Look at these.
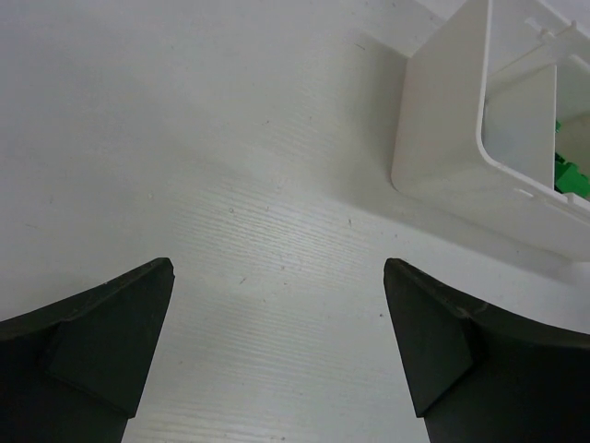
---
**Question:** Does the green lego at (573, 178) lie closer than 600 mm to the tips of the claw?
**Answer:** Yes

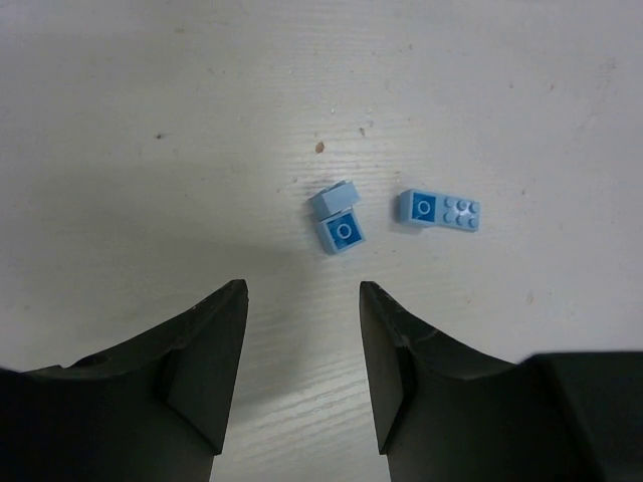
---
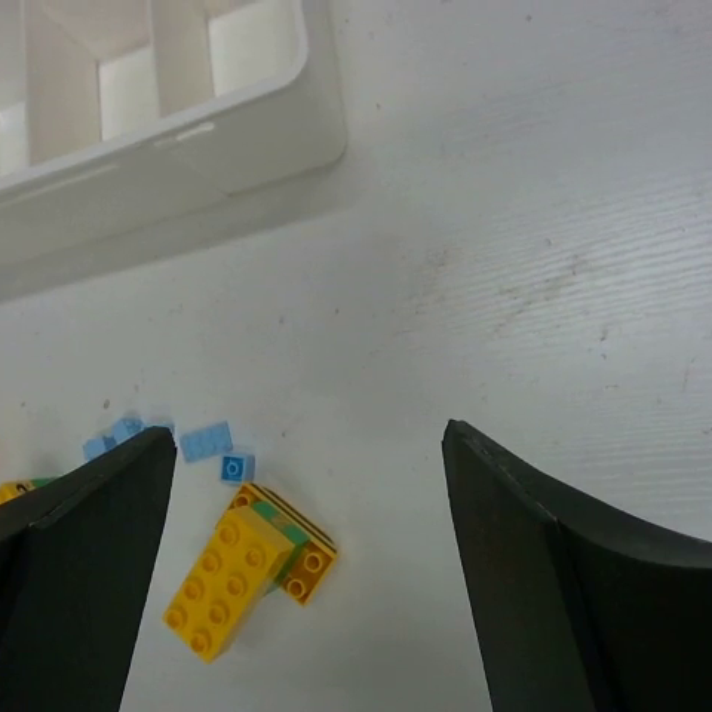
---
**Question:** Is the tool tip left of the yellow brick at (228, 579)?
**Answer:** No

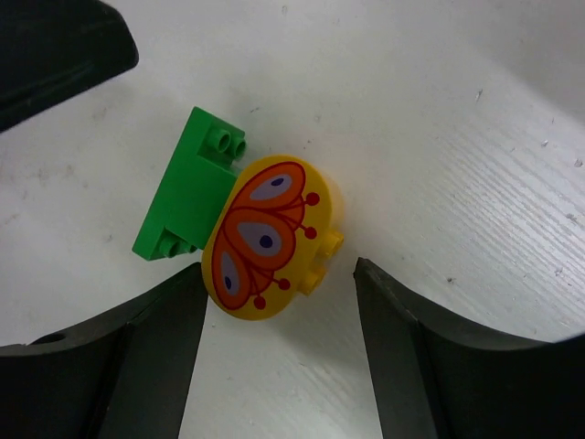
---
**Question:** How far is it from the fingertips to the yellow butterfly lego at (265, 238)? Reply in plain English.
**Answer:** Estimated at 25 mm.

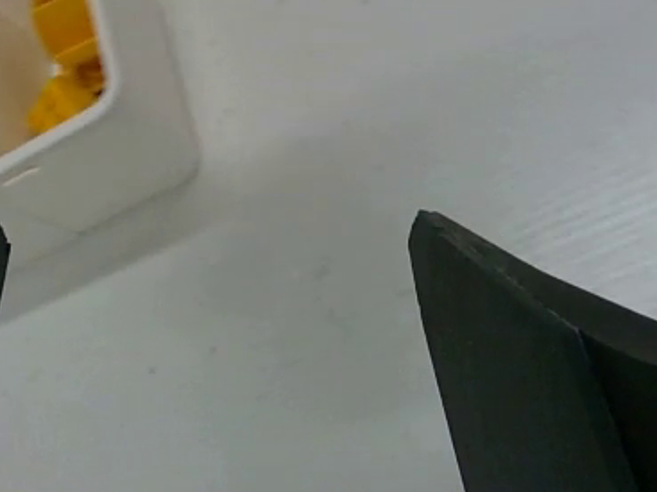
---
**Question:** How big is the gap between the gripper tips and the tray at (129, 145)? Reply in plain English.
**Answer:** 163 mm away.

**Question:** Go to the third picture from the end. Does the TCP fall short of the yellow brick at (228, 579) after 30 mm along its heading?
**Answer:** No

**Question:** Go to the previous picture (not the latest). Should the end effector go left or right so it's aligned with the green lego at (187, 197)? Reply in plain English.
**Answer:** My answer: left.

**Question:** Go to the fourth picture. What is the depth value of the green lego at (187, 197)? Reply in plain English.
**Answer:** 138 mm from the camera.

